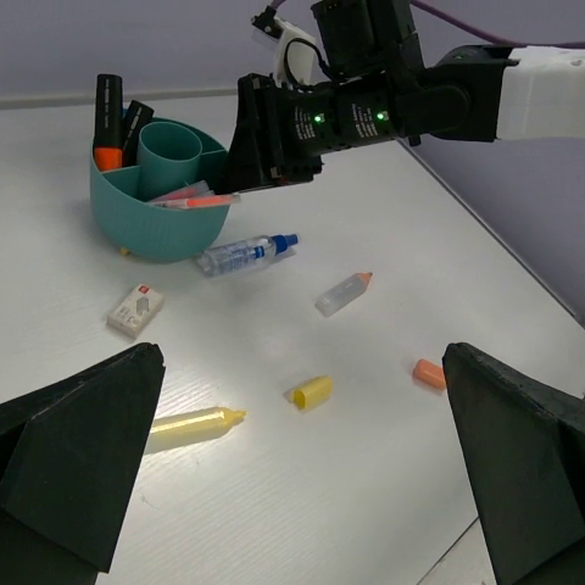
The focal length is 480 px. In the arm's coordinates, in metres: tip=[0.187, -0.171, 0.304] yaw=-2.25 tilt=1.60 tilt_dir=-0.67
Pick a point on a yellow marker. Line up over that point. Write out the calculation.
Yellow marker: at (201, 425)
Spot straight below the gripper: (178, 560)
Offset right in the image ≈ -0.001 m
Offset up in the image ≈ 0.106 m
Image right, in the arm's axes = (cos(yaw), sin(yaw)) = (cos(-2.25), sin(-2.25)) = (-0.628, -0.778)
Image up, in the arm's axes = (-sin(yaw), cos(yaw)) = (0.778, -0.628)
Move = offset right · image right + offset up · image up = -0.001 · (-0.628, -0.778) + 0.106 · (0.778, -0.628) = (0.083, -0.066) m
New position = tip + move = (0.187, -0.171) + (0.083, -0.066) = (0.270, -0.237) m
Length of the move = √(0.083² + (-0.066)²) = 0.106 m
Lined up already (within 0.02 m)? 0.106 ≥ 0.02, so no
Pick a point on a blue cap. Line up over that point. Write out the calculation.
Blue cap: at (283, 243)
Spot straight below the gripper: (178, 560)
Offset right in the image ≈ 0.059 m
Offset up in the image ≈ 0.349 m
Image right, in the arm's axes = (cos(yaw), sin(yaw)) = (cos(-2.25), sin(-2.25)) = (-0.628, -0.778)
Image up, in the arm's axes = (-sin(yaw), cos(yaw)) = (0.778, -0.628)
Move = offset right · image right + offset up · image up = 0.059 · (-0.628, -0.778) + 0.349 · (0.778, -0.628) = (0.234, -0.265) m
New position = tip + move = (0.187, -0.171) + (0.234, -0.265) = (0.421, -0.436) m
Length of the move = √(0.234² + (-0.265)²) = 0.354 m
Lined up already (within 0.02 m)? 0.354 ≥ 0.02, so no
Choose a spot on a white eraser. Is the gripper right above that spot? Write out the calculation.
White eraser: at (144, 301)
Spot straight below the gripper: (178, 560)
Offset right in the image ≈ -0.077 m
Offset up in the image ≈ 0.222 m
Image right, in the arm's axes = (cos(yaw), sin(yaw)) = (cos(-2.25), sin(-2.25)) = (-0.628, -0.778)
Image up, in the arm's axes = (-sin(yaw), cos(yaw)) = (0.778, -0.628)
Move = offset right · image right + offset up · image up = -0.077 · (-0.628, -0.778) + 0.222 · (0.778, -0.628) = (0.221, -0.080) m
New position = tip + move = (0.187, -0.171) + (0.221, -0.080) = (0.408, -0.251) m
Length of the move = √(0.221² + (-0.080)²) = 0.235 m
Lined up (within 0.02 m)? 0.235 ≥ 0.02, so no
